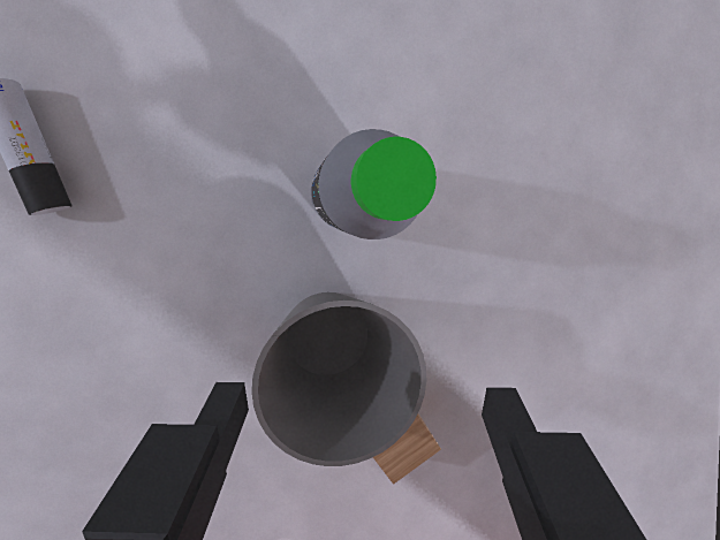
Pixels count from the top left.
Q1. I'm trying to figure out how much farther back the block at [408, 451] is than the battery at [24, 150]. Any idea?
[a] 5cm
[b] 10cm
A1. a

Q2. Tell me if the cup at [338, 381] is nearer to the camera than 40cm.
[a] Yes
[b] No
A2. a

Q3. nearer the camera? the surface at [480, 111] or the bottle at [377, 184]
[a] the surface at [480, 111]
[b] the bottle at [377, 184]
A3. b

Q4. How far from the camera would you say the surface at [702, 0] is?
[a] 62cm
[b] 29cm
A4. b

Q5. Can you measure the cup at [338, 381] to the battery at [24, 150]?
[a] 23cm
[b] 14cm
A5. a

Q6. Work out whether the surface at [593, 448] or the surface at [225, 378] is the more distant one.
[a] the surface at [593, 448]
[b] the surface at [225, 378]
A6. a

